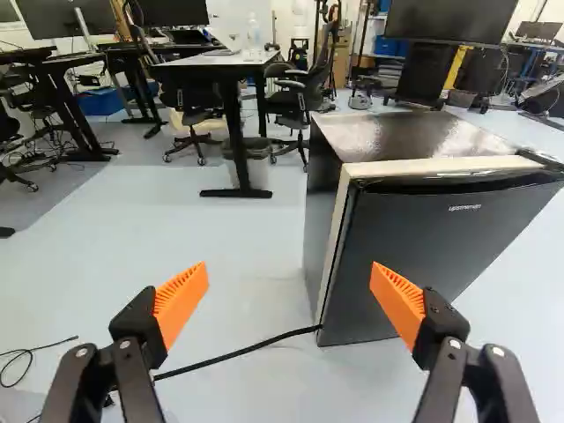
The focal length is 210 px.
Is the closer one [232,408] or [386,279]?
[386,279]

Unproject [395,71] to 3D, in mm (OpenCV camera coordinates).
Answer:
(2012, -2867, 3991)

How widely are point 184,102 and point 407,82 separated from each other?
11.846 ft

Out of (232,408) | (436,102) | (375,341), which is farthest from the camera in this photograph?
(436,102)

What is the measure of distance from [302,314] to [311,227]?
0.455 metres

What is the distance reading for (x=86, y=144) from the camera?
7.192 feet

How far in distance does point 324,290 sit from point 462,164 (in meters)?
0.475

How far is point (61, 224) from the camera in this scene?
1.484 m

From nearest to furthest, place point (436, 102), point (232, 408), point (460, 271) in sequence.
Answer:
point (460, 271) < point (232, 408) < point (436, 102)

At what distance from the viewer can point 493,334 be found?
0.899 metres

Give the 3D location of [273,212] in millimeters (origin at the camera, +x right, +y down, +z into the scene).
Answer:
(-122, -58, 1528)

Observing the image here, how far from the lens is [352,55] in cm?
431.4

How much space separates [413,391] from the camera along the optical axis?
0.770 meters

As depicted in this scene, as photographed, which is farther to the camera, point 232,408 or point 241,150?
point 241,150

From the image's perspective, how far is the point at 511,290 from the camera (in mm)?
1056

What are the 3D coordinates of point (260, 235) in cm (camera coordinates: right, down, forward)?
(-19.4, 9.7, 136.5)

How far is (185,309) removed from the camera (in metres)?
0.145

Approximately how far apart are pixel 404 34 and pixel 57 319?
4.897 meters

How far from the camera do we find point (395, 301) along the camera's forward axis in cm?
14.2

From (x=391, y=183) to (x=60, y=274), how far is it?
5.662 feet

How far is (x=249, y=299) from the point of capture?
1.045 m

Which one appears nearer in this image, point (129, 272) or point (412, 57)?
point (129, 272)

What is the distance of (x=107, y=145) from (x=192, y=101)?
1724 mm
